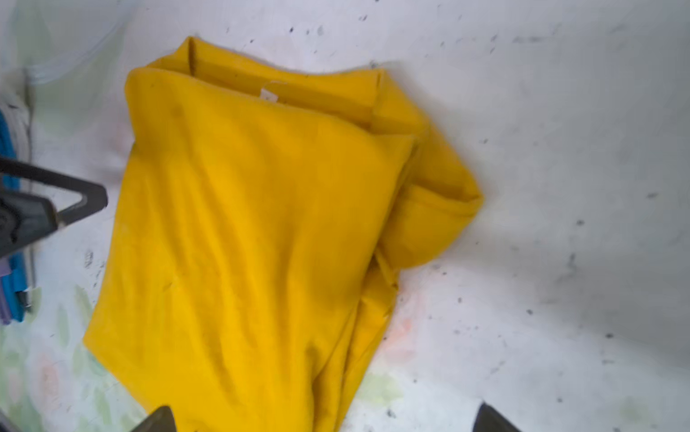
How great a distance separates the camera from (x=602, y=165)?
0.129m

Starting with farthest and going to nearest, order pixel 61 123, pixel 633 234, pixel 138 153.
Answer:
pixel 61 123 → pixel 138 153 → pixel 633 234

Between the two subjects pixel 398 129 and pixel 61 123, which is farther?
pixel 61 123

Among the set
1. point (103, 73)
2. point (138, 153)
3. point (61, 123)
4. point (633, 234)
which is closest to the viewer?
point (633, 234)

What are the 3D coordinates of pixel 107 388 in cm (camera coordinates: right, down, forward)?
(-22.5, 15.2, 25.5)

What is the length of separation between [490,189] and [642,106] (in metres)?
0.055

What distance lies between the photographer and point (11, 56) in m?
0.326

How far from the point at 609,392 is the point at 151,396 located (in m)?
0.245

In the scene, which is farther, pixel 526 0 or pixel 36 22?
pixel 36 22

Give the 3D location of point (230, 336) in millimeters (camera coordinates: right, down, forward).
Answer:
(-64, 64, 159)

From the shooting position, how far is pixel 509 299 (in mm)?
138

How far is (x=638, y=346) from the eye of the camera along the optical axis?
0.397ft

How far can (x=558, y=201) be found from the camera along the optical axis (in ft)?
0.439

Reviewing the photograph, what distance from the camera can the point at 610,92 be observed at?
0.425 ft

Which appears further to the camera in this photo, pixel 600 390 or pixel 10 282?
pixel 10 282

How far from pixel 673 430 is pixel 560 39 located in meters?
0.148

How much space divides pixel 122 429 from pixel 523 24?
0.395 metres

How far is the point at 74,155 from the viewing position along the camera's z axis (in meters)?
0.277

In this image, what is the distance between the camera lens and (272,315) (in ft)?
0.471

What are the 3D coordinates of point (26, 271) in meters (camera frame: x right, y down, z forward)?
(-0.349, 0.056, 0.302)

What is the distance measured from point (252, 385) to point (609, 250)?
0.173 metres

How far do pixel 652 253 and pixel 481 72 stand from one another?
95mm

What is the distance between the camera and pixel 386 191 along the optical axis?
0.420ft
